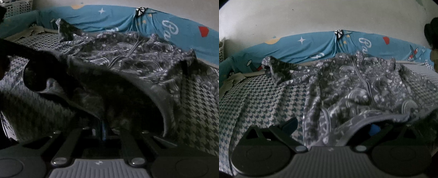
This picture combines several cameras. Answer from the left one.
What is the Euclidean distance between the houndstooth cover at x=204, y=118 and pixel x=111, y=15, in centimeters?
approximately 61.2 cm
Depth to the white basket at x=17, y=6, please. Give it in centimeters.
approximately 64.4 cm
So which is further, the houndstooth cover at x=204, y=118 or pixel x=40, y=33?
pixel x=40, y=33
